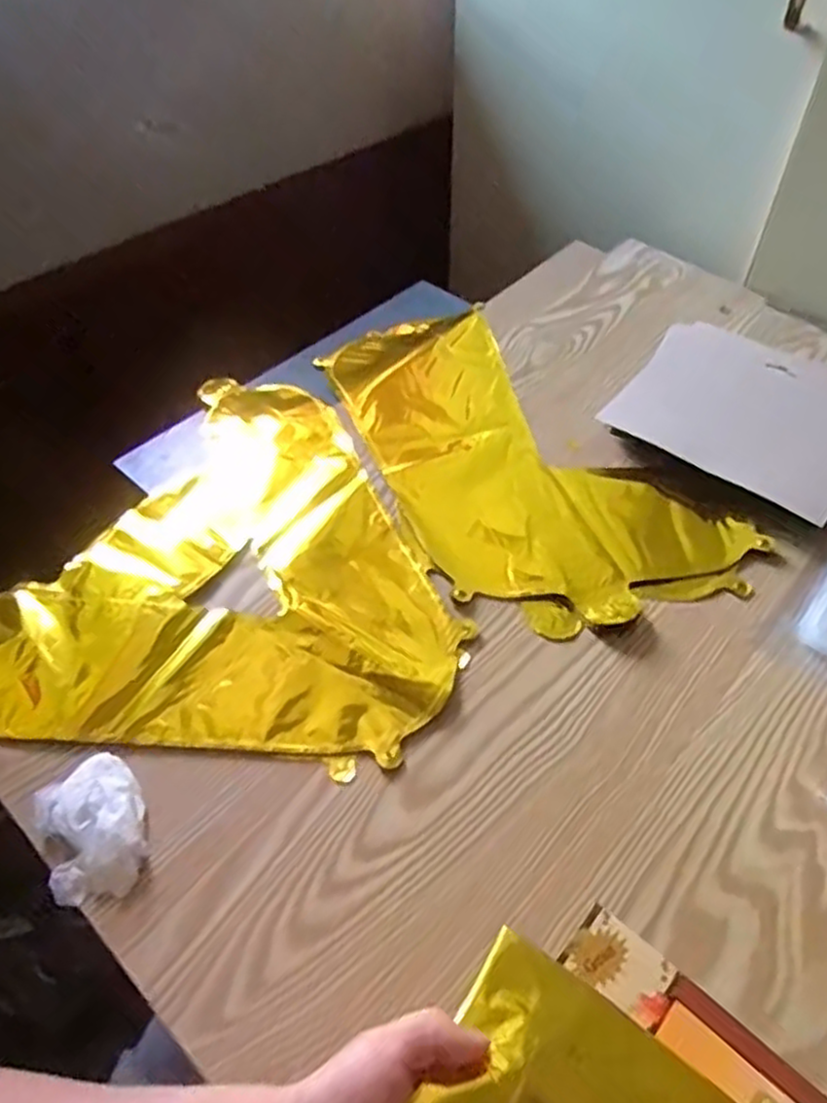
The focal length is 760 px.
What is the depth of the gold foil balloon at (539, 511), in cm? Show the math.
Endpoints: (360, 338), (697, 601)
True size ~ 36.4 cm
Apparent size = sqrt((697 - 360)**2 + (601 - 338)**2) = 427 px
Distance from the camera = focal length * true size / apparent size = 760 * 36.4 / 427 = 64.8 cm
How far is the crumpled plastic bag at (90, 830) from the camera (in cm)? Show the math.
Endpoints: (91, 755), (91, 898)
True size ~ 8.1 cm
Apparent size = 898 - 755 = 143 px
Distance from the camera = focal length * true size / apparent size = 760 * 8.1 / 143 = 43.0 cm
